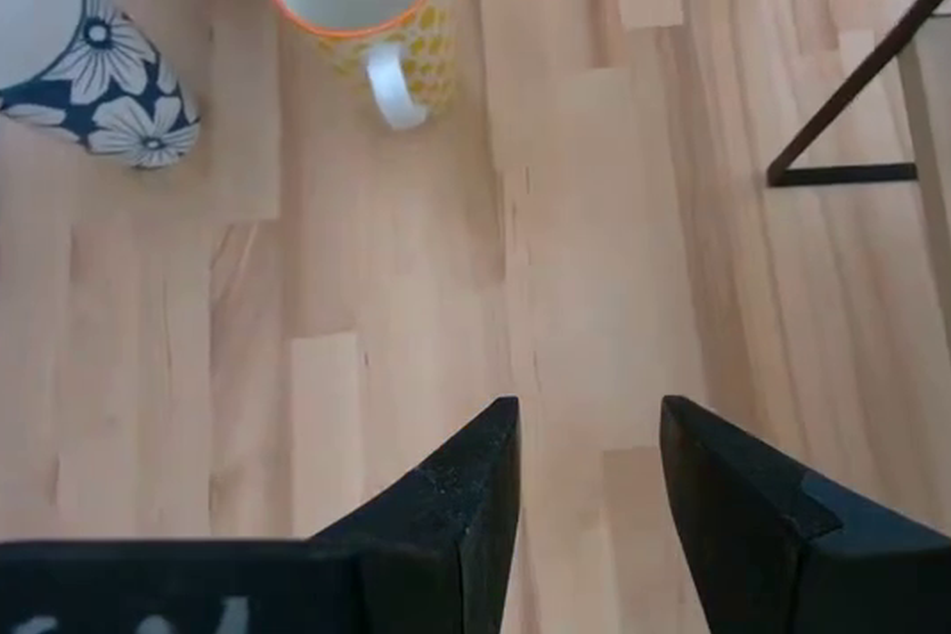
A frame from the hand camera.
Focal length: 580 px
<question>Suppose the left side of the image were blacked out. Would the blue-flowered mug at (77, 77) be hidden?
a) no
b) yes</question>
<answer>b) yes</answer>
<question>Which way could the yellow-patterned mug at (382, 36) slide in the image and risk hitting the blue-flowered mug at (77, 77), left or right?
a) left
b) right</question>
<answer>a) left</answer>
